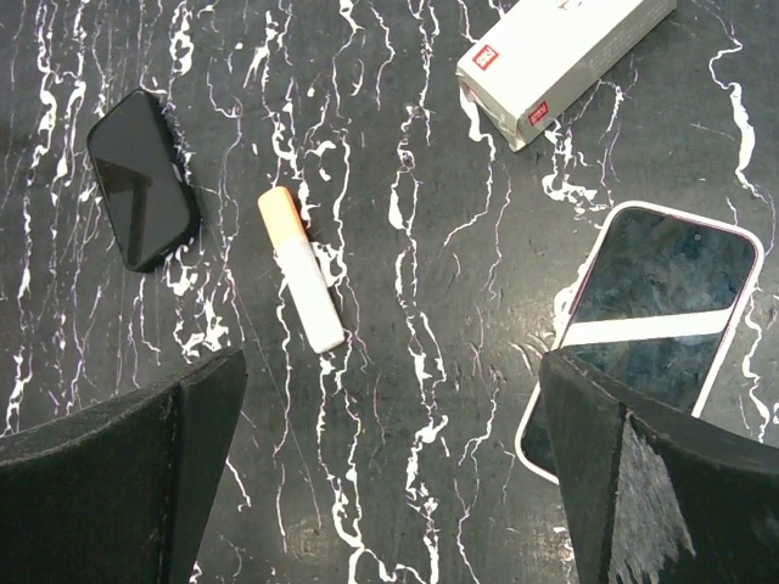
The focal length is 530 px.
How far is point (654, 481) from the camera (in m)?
0.080
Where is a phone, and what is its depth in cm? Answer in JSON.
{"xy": [668, 280], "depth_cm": 26.2}
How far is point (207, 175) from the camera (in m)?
0.407
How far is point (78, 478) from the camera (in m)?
0.076
